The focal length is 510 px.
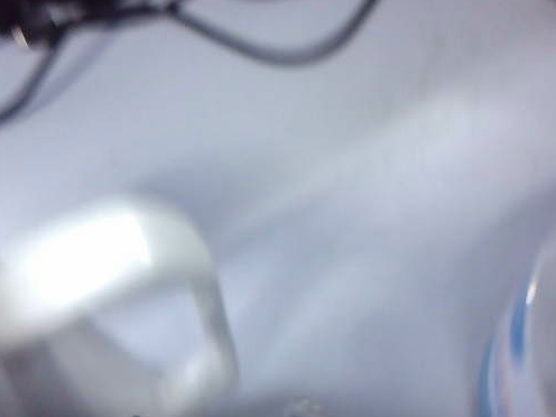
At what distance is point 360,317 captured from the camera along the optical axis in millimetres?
161

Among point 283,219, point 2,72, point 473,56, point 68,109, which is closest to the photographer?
point 283,219

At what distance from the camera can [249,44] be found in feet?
0.77

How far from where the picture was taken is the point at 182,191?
201 millimetres

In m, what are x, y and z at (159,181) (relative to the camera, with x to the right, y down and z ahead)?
(-0.048, -0.011, 0.206)

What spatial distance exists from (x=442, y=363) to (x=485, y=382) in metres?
0.01

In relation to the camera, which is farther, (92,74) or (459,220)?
(92,74)

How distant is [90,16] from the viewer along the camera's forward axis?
0.879 feet

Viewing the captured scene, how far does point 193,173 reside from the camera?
8.03 inches

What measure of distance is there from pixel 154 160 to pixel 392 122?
9.7cm

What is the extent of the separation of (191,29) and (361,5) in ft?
0.27

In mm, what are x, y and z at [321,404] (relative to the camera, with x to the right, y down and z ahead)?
(13, 58, 150)

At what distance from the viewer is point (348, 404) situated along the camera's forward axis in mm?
149

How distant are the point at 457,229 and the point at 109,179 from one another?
0.14 m

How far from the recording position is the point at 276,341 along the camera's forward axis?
0.533 feet

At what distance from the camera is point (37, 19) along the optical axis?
272 mm

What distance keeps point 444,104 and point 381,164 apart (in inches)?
1.37

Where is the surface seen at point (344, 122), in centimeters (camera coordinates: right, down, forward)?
(2.6, -3.4, 20.2)

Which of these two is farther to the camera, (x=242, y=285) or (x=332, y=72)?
(x=332, y=72)

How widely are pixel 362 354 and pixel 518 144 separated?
0.303 feet

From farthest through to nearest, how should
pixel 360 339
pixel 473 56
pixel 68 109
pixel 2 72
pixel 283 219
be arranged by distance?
pixel 2 72, pixel 68 109, pixel 473 56, pixel 283 219, pixel 360 339

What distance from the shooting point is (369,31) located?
0.735 ft

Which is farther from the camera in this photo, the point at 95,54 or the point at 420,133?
the point at 95,54
